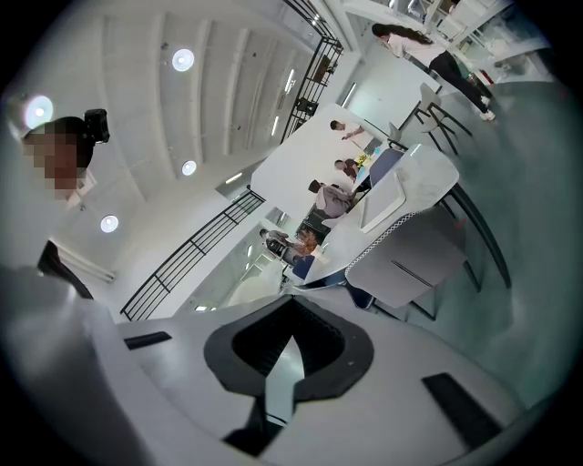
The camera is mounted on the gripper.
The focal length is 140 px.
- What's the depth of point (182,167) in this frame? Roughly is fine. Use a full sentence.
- From the viewpoint of this photo, point (182,167) is 339 cm away.
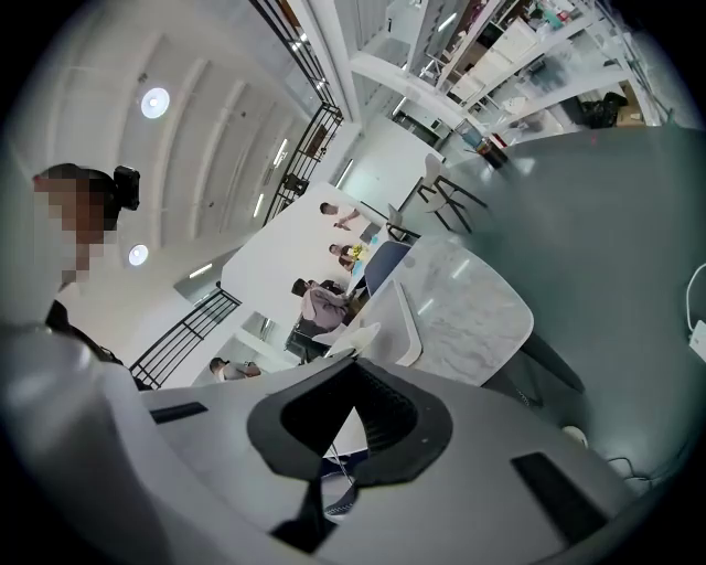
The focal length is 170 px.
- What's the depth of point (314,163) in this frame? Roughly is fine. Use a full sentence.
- From the viewpoint of this photo, point (314,163) is 424 cm away.
